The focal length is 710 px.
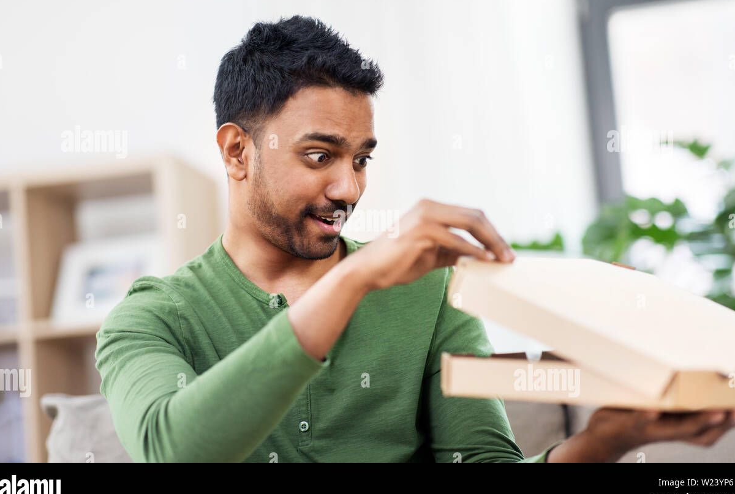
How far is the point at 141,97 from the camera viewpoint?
255 centimetres

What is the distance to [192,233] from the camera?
2261 mm

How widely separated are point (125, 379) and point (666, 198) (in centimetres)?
213

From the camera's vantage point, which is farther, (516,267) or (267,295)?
(267,295)

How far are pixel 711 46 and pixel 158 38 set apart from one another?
6.65 feet

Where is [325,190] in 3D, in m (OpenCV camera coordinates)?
(-0.06, -0.08, 1.01)

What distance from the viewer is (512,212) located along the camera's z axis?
2.49 metres

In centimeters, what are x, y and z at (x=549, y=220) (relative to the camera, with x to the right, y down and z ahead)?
(64, -9, 248)

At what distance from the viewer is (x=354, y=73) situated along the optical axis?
1059 millimetres

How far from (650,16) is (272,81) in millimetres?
2149

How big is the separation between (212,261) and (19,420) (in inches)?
65.7

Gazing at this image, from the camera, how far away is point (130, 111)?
2.54 meters

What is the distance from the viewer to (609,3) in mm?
2729

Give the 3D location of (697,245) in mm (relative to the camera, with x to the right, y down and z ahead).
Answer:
(958, -3, 2060)

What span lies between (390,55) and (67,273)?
133 centimetres

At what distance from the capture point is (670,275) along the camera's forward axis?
7.51 ft

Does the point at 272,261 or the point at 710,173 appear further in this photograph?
the point at 710,173

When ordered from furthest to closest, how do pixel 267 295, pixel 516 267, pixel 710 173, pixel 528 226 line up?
pixel 528 226
pixel 710 173
pixel 267 295
pixel 516 267

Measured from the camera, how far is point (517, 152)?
2.51 metres

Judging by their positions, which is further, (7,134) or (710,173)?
(7,134)

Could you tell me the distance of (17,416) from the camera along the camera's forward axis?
2400mm

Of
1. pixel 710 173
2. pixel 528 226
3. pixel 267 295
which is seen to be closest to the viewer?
pixel 267 295

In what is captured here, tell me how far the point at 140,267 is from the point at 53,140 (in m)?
0.62
